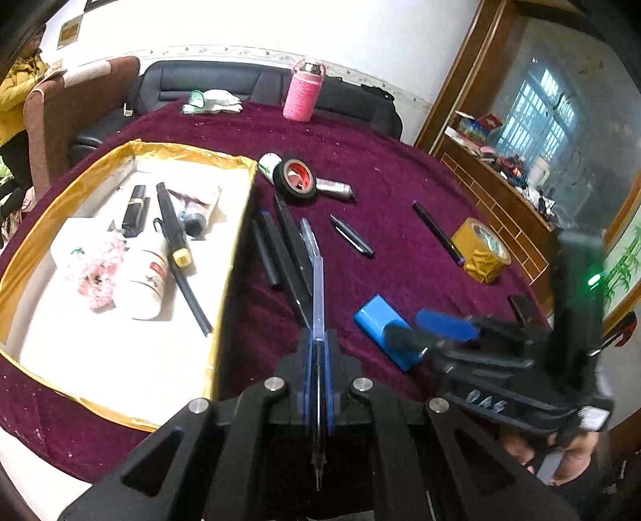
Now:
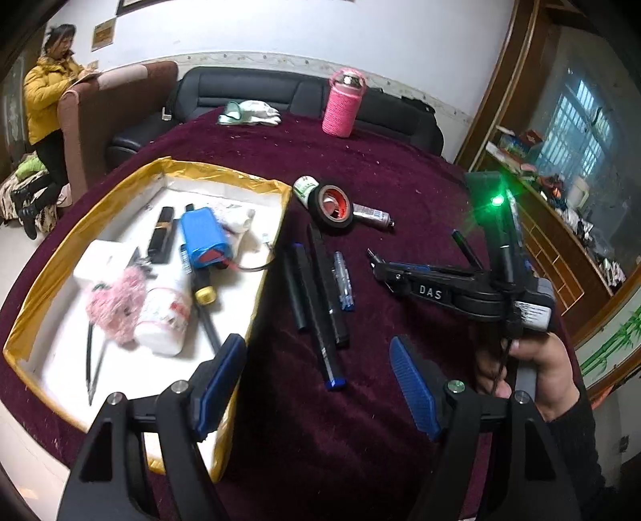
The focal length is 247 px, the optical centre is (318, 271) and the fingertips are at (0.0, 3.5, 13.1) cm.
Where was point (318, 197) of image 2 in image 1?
[283, 170]
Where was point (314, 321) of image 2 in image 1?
[286, 277]
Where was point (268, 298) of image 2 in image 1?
[241, 259]
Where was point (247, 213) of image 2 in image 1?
[216, 188]
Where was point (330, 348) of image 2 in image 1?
[304, 300]
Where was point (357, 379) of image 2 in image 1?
[333, 330]
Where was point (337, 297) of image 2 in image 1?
[306, 256]
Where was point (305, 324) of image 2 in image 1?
[278, 280]
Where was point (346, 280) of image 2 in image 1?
[313, 243]
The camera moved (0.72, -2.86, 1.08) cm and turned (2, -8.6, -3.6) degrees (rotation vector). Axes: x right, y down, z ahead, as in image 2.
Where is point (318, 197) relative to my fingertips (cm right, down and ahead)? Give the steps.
Same point in image 1: (283, 170)
Lens distortion: too large to triangulate
Depth: about 27.8 cm
Right of the camera: about 0.1 cm
Down from the camera: about -8.6 cm
Offset = (right, down, depth) - fingertips = (0.1, -8.6, 27.8) - (0.0, 3.5, 13.1) = (0.1, -12.1, 14.7) cm
Is that point where the fingertips would close? no
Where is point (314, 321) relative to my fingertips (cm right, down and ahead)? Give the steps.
Same point in image 1: (286, 277)
Lens distortion: small
Without the rotation = (286, 277) rotated by (-2, 8.6, 3.6) degrees = (323, 285)
Disparity in y = 285 - 321 = -36 px
Pixels from centre = 285 - 271 = 14 px
Depth = (focal length * move down - pixels from centre * move ahead) / disparity = (247 * (-2.86) - 14 * 1.08) / (-36) = (-706.42 - 15.12) / (-36) = -721.54 / (-36) = 20.0 cm
Right of the camera = (x - centre x) * depth / focal length = (314 - 318) * 20.0 / 247 = -0.3 cm
Down from the camera = (y - centre y) * depth / focal length = (321 - 271) * 20.0 / 247 = 4.0 cm
Offset = (right, down, depth) - fingertips = (-0.3, 4.0, 20.0) - (0.0, 3.5, 13.1) = (-0.3, 0.5, 6.9) cm
Is that point where the fingertips would close? no
